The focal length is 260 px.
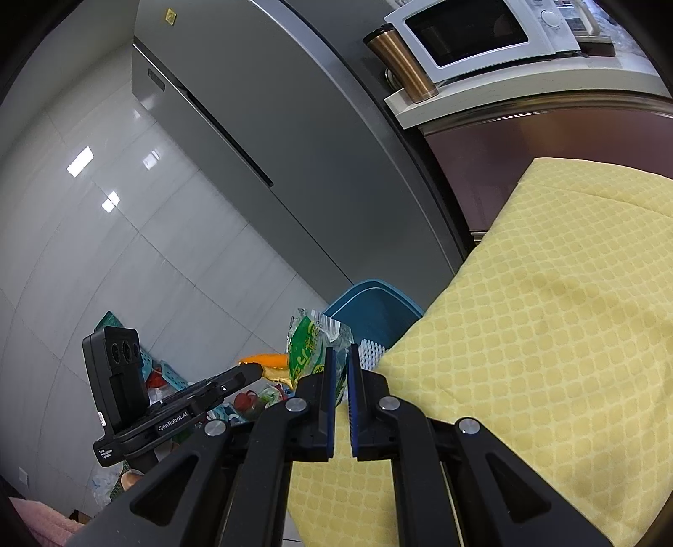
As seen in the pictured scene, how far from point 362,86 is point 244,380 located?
58.9 cm

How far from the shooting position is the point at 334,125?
48.3 centimetres

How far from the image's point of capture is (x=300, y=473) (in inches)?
6.48

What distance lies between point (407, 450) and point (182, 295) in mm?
1276

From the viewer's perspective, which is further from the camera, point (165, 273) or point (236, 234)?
point (236, 234)

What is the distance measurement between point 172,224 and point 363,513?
1.281 metres

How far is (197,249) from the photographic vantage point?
3.604 ft

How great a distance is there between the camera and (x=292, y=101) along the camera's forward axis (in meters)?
0.470

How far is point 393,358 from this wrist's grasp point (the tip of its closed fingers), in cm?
7.5

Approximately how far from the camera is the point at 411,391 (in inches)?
6.38

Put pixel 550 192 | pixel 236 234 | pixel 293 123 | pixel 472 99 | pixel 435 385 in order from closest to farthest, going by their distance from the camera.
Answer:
pixel 435 385
pixel 550 192
pixel 472 99
pixel 293 123
pixel 236 234

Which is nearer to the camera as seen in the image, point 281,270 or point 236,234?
point 236,234

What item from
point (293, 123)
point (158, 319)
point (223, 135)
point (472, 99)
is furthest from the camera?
point (158, 319)

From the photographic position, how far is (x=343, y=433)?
0.171 metres

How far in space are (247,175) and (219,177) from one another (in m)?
0.250

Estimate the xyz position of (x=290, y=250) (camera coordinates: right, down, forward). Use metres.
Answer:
(-0.230, -0.197, 1.220)

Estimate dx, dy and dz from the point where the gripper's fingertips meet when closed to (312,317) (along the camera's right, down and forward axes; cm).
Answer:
(-1.5, -2.2, 1.5)

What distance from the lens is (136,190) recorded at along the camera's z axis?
870 mm

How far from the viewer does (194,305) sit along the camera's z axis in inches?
44.04

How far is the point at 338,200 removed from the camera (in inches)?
27.94

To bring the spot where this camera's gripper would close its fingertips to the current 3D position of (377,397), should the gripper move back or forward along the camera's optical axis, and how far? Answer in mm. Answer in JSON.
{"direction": "back", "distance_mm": 43}

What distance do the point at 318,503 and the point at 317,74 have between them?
24.94 inches

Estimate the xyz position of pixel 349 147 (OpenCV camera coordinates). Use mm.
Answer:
(26, -326, 518)

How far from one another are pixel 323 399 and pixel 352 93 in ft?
1.813

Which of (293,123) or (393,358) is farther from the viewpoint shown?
(293,123)

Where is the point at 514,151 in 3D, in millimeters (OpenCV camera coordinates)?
(355, -281, 373)

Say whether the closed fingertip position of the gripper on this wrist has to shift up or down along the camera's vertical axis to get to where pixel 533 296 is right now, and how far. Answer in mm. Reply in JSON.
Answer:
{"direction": "up", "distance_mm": 33}
